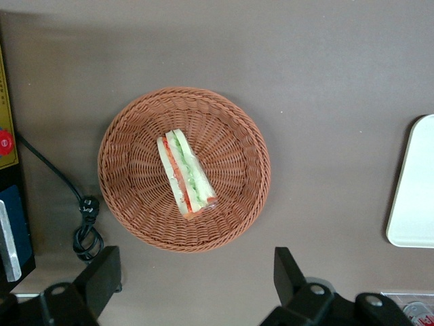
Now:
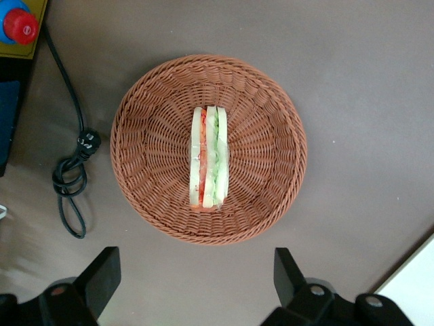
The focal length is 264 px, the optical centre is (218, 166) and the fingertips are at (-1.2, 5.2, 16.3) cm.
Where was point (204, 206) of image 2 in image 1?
[194, 211]
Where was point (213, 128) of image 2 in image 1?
[176, 147]
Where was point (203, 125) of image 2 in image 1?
[168, 150]
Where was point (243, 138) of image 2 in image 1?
[206, 144]
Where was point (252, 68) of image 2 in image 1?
[182, 87]
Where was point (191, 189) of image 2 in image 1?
[178, 202]
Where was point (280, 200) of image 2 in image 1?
[260, 179]
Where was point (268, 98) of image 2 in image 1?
[208, 104]
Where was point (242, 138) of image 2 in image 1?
[205, 145]
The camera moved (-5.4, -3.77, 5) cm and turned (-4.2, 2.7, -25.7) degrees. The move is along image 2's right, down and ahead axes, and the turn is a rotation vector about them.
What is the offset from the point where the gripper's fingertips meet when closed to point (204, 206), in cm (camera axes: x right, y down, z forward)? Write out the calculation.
Match in image 1: (194, 211)
Lens distortion: small
Without the rotation = (194, 211) rotated by (4.2, -2.7, 25.7) degrees = (169, 175)
Parallax in x = 169 - 204 = -35 px
Pixels from centre = 169 - 218 = -49 px
Depth = (focal length * move right - pixels from centre * move ahead) / parallax = (264 * (-5.4) - (-49) * 5) / (-35) = (-1425.6 - (-245)) / (-35) = -1180.6 / (-35) = 33.7 cm
Right of the camera = (x - centre x) * depth / focal length = (204 - 218) * 33.7 / 264 = -1.8 cm
Down from the camera = (y - centre y) * depth / focal length = (206 - 166) * 33.7 / 264 = 5.1 cm
From the fingertips = (right, down, depth) - fingertips = (-1.8, 5.1, 33.7) - (-1.2, 5.2, 16.3) = (-0.6, -0.1, 17.4) cm
Between the fingers? no
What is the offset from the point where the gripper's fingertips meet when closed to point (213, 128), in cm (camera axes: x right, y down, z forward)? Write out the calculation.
Match in image 1: (176, 147)
Lens distortion: small
Without the rotation = (176, 147) rotated by (4.2, -2.7, 25.7) degrees = (180, 108)
Parallax in x = 180 - 213 = -33 px
Pixels from centre = 180 - 218 = -38 px
Depth = (focal length * move right - pixels from centre * move ahead) / parallax = (264 * (-5.4) - (-38) * 5) / (-33) = (-1425.6 - (-190)) / (-33) = -1235.6 / (-33) = 37.4 cm
Right of the camera = (x - centre x) * depth / focal length = (213 - 218) * 37.4 / 264 = -0.7 cm
Down from the camera = (y - centre y) * depth / focal length = (128 - 166) * 37.4 / 264 = -5.4 cm
From the fingertips = (right, down, depth) - fingertips = (-0.7, -5.4, 37.4) - (-1.2, 5.2, 16.3) = (0.5, -10.6, 21.1) cm
Between the fingers? no
